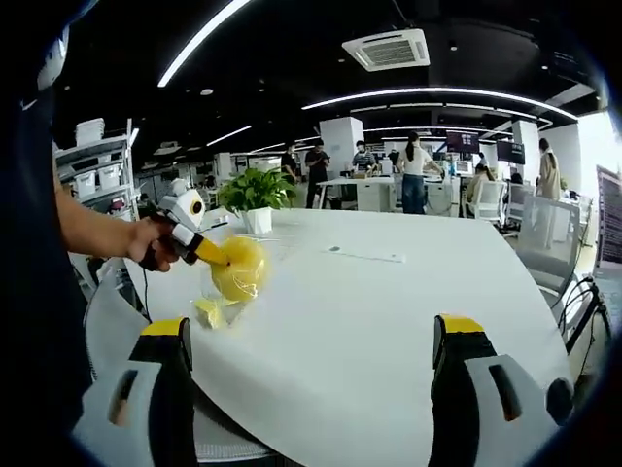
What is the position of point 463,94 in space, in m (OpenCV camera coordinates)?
(3.225, -2.902, 2.756)

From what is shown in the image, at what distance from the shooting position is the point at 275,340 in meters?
0.34

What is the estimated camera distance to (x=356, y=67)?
2533mm

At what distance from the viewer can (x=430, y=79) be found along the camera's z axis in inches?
96.40

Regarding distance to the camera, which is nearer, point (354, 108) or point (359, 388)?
point (359, 388)

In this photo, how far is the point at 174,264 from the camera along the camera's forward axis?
0.71 m

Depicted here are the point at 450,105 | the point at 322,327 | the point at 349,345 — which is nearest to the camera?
the point at 349,345

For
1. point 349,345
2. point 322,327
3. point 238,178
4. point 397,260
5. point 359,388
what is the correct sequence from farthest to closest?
point 238,178 → point 397,260 → point 322,327 → point 349,345 → point 359,388

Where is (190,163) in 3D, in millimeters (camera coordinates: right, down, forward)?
(-3842, -2099, 5432)

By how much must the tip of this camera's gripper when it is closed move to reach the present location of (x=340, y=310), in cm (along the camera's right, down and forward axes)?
(4.9, 11.7, 28.6)

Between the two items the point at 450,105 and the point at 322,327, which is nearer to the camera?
the point at 322,327

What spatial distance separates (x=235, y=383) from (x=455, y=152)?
3500 millimetres

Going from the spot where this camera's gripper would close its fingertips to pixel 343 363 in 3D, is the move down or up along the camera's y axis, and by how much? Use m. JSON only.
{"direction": "down", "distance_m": 0.154}

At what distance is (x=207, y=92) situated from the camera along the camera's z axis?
2599mm

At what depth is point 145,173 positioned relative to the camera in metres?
4.55

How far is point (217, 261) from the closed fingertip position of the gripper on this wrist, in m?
0.19

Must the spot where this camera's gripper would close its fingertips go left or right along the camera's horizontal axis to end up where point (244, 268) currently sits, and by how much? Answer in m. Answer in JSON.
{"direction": "left", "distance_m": 0.100}

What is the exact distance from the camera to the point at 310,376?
0.25 metres

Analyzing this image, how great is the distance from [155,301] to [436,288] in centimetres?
76.6

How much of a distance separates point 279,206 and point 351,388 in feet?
2.78

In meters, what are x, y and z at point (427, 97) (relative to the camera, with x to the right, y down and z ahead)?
(2.619, -3.029, 3.422)

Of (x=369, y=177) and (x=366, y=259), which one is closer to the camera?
(x=366, y=259)

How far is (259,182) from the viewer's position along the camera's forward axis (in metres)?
0.92

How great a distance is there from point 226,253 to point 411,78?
414.5cm

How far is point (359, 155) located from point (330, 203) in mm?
1287

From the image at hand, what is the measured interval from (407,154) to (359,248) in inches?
92.44

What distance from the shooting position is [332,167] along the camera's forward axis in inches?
217.81
